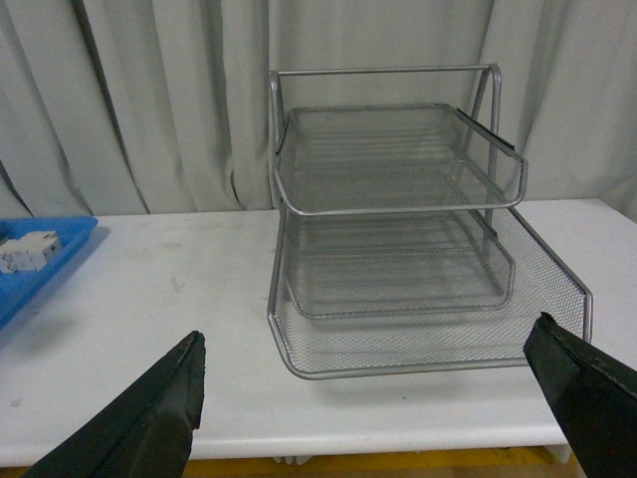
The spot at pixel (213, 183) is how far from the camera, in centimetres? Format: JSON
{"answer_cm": 68.8}
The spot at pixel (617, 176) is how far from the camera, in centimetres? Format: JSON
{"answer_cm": 70.9}
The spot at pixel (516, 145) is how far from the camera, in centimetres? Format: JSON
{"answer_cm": 67.4}
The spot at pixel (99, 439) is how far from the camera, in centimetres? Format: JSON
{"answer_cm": 6.5}
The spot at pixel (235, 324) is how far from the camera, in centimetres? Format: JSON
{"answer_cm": 49.3}
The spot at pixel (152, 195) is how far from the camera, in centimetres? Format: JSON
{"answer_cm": 71.6}
